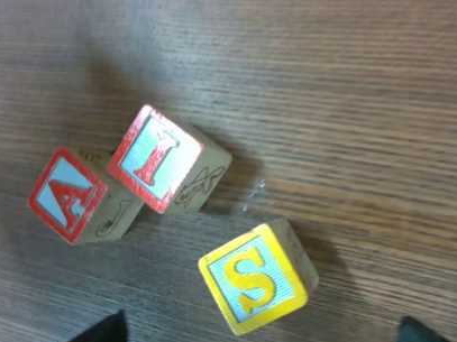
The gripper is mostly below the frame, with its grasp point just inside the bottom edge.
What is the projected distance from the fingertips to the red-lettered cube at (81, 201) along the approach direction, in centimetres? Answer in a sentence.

The axial distance from the jaws to the red-lettered cube at (81, 201) is 5.5 centimetres.

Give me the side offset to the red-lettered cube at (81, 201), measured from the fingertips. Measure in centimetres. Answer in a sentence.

The lateral offset of the red-lettered cube at (81, 201) from the gripper fingertips is 7.0 centimetres to the left.

